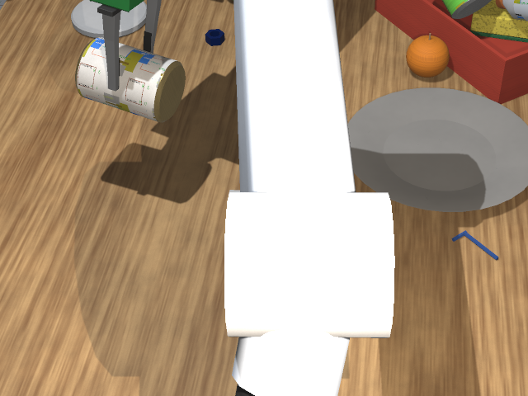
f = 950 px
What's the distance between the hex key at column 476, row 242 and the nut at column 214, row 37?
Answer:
54.6 centimeters
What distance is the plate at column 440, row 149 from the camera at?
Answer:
125.0 centimeters
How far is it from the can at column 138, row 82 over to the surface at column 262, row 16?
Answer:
50.9 centimeters
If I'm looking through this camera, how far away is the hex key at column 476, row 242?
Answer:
112.2 centimeters
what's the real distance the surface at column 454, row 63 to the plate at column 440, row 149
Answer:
19.0 centimeters
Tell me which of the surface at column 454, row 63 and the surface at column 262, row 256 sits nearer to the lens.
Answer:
The surface at column 262, row 256
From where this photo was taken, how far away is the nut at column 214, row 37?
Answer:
144.4 centimeters
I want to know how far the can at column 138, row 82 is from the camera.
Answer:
106.9 centimeters
